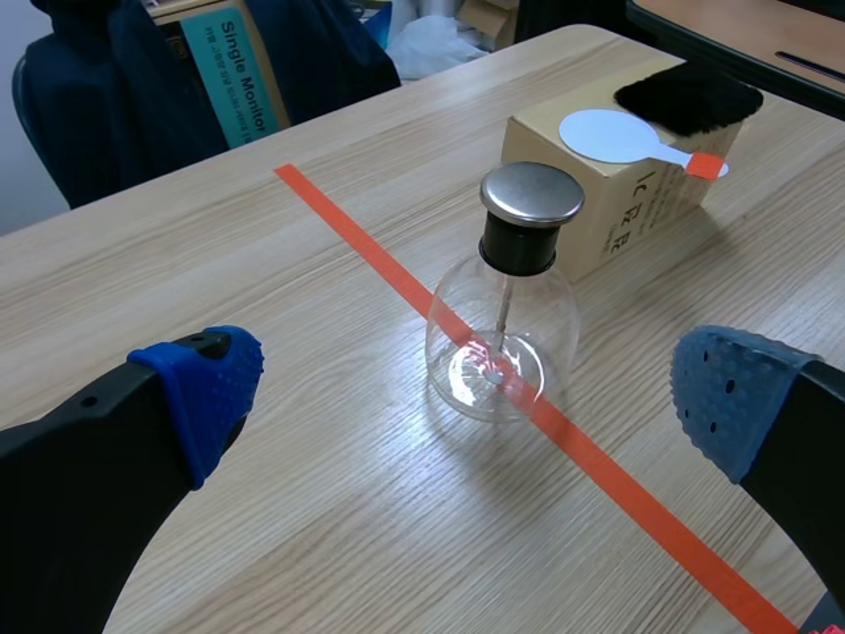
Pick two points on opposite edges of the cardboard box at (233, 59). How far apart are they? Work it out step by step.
Physical span ≈ 8.4 cm
Endpoints: (195, 79), (263, 45)
Span in pixels = sqrt((263 - 195)^2 + (79 - 45)^2) = 76 px
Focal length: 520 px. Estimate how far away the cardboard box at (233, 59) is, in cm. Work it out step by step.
Distance from the camera = focal length * physical span / span in pixels = 520 * 8.4 / 76 = 57.5 cm
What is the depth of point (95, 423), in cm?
7.0
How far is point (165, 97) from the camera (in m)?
0.528
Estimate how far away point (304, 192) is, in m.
0.499
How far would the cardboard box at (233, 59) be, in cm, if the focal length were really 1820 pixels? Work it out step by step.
Distance from the camera = focal length * physical span / span in pixels = 1820 * 8.4 / 76 = 201.2 cm
